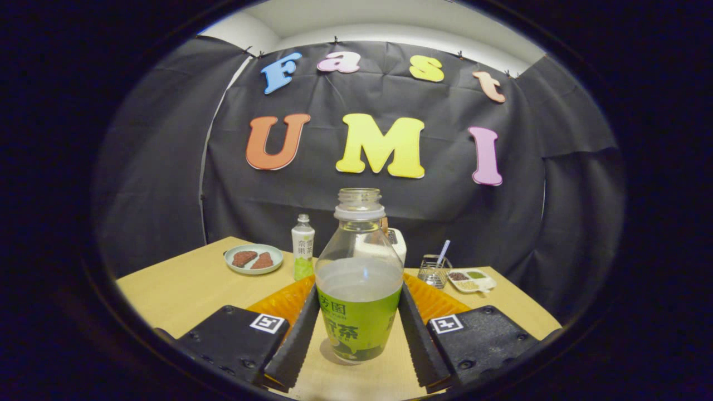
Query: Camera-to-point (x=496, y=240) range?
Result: 0.620 m.
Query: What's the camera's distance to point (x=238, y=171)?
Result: Looks like 0.679 m.
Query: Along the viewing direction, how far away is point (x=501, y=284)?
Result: About 0.419 m from the camera.
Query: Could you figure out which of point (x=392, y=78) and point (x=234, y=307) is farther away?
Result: Point (x=392, y=78).
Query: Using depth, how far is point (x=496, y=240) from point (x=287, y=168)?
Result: They're about 0.974 m apart.
